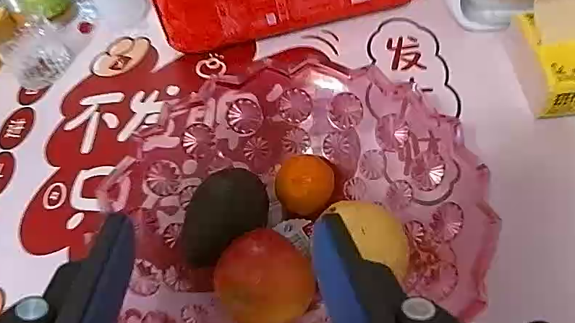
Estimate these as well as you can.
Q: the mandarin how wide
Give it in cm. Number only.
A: 4.8
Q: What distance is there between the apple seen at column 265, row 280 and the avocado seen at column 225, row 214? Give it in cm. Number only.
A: 5.8
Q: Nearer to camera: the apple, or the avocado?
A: apple
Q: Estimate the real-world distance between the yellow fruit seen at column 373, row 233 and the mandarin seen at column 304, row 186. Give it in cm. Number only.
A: 7.8
